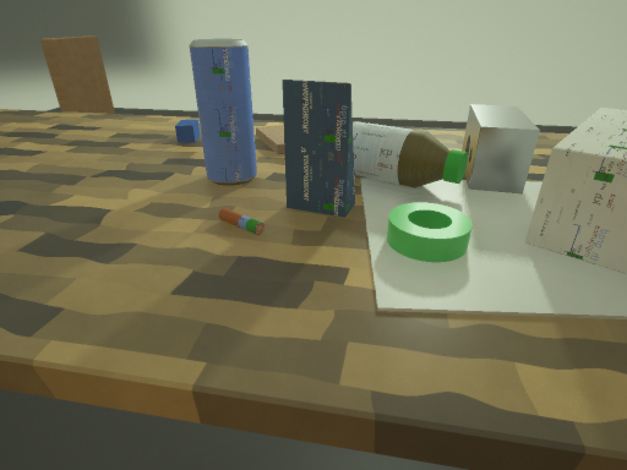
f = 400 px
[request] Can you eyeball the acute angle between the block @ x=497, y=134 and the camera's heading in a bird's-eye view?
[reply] 14°
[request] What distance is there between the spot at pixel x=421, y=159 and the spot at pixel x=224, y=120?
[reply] 7.4 in
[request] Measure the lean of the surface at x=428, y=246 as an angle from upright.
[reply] 0°
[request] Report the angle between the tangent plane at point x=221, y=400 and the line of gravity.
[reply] 2°
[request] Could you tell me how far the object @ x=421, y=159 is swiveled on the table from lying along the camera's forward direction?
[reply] 56°
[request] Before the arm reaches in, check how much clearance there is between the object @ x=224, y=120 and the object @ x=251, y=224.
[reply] 2.8 in
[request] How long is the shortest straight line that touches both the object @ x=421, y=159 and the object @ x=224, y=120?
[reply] 3.0 in
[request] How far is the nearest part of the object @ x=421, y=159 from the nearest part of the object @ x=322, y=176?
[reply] 1.8 in
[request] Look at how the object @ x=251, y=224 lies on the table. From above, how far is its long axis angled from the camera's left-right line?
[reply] 38°
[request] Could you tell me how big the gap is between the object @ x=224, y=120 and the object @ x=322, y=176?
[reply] 2.4 in
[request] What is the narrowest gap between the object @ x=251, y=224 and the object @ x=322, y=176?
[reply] 1.8 in
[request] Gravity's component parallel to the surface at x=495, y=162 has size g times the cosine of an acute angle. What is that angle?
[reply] 0°
